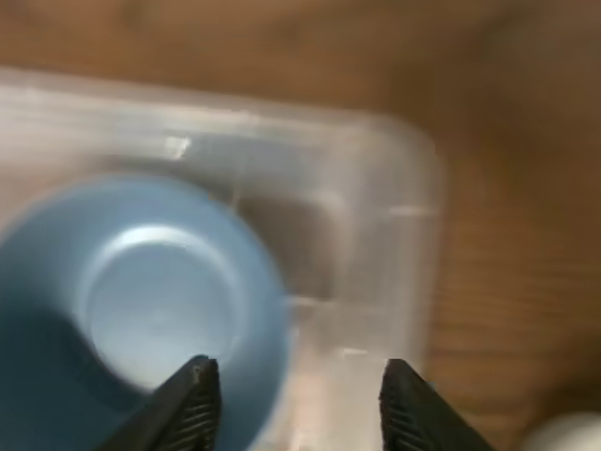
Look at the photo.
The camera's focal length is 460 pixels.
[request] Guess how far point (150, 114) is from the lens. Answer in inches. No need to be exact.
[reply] Roughly 12 in from the viewpoint.
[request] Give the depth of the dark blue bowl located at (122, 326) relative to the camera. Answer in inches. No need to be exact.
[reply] It's roughly 11 in from the lens.
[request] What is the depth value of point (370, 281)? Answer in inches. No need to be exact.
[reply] Around 12 in.
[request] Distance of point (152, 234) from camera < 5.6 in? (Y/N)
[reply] N.
